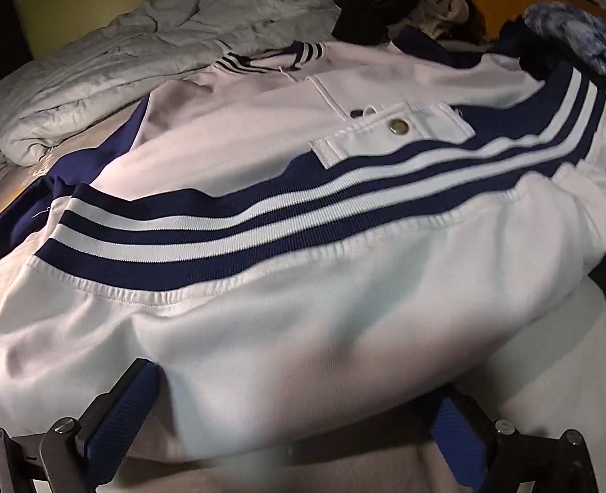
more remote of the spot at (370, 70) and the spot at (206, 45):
The spot at (206, 45).
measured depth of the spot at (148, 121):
12.3 inches.
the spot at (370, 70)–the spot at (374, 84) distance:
1.4 inches.
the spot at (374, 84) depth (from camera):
10.1 inches.
